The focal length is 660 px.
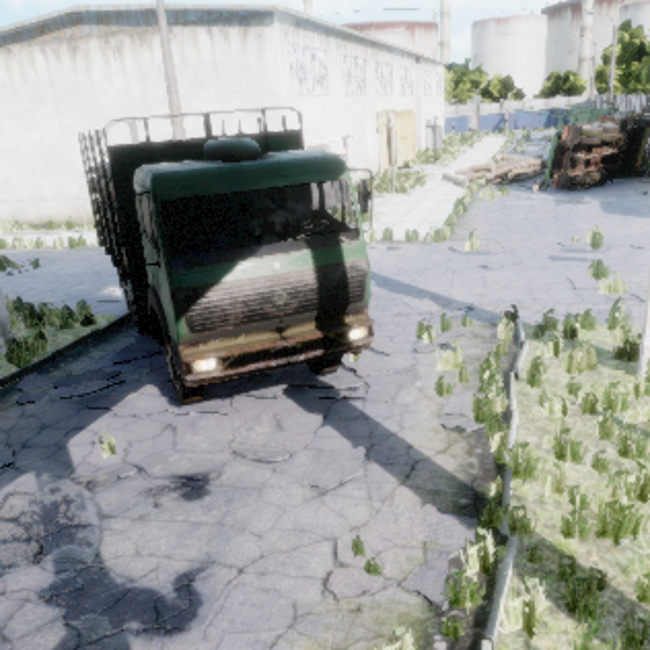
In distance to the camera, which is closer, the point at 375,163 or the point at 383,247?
the point at 383,247

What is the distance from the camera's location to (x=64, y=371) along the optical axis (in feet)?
41.5

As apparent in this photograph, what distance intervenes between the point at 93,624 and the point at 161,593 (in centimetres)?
67

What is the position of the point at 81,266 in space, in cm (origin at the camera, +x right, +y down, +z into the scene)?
(-829, -188, 2261)

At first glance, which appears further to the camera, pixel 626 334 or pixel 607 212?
pixel 607 212

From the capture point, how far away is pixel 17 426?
33.9 feet

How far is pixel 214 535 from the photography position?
281 inches

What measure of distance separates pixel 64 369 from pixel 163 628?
8.06m

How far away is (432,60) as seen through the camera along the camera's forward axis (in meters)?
64.9

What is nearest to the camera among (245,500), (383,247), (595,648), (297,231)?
(595,648)

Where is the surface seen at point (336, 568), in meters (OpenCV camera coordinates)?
(0.11, 2.45, 6.37)

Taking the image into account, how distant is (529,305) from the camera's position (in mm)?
14592

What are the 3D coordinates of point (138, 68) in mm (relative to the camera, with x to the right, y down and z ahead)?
(-7870, -10629, 28818)

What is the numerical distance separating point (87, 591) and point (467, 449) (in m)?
4.92

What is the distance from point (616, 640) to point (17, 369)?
38.0 ft

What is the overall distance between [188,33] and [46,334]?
17482mm

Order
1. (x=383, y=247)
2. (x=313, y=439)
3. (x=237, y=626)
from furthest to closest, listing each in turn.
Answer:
(x=383, y=247) > (x=313, y=439) > (x=237, y=626)

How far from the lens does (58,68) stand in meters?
29.9

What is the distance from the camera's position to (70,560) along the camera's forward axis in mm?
6884

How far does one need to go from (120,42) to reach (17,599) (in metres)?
27.2

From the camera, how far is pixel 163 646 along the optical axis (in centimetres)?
559

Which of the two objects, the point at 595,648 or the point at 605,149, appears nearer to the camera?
the point at 595,648

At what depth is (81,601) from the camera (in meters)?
6.24
